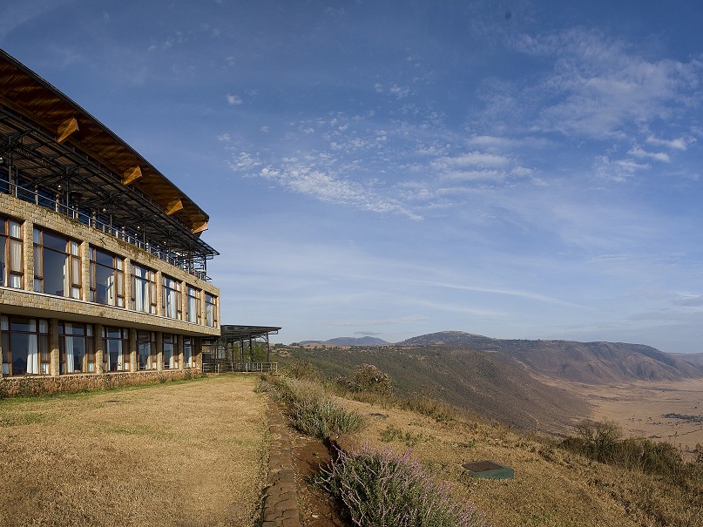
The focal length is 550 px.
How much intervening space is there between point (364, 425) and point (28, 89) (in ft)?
62.8

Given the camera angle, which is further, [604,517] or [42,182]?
[42,182]

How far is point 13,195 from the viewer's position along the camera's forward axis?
21465 millimetres

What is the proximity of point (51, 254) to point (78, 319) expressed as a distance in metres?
3.65

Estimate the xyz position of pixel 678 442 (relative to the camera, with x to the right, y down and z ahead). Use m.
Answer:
(41.92, 22.89, 67.93)

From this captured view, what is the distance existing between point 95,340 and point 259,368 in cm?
1983

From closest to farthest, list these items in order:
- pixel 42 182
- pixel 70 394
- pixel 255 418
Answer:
pixel 255 418, pixel 70 394, pixel 42 182

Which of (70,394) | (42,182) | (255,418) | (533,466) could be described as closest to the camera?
(533,466)

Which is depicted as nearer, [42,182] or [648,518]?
[648,518]

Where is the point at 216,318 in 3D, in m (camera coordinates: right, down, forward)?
(-10.56, 4.32, 43.52)

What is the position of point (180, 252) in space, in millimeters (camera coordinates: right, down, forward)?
(-12568, -838, 41054)

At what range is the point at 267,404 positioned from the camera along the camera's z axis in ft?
63.7

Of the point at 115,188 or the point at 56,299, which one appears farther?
the point at 115,188

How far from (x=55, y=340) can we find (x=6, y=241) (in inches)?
200

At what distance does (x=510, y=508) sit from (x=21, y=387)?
58.0ft

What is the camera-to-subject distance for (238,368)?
153 ft

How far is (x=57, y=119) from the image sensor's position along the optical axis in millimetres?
25171

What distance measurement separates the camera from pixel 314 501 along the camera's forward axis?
8602 millimetres

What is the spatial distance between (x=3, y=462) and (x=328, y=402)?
9.57 metres

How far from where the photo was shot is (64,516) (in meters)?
6.45

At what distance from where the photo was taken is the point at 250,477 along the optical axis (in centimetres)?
917

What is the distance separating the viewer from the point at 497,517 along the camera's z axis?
8.99 m

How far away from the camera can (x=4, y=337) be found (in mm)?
20739
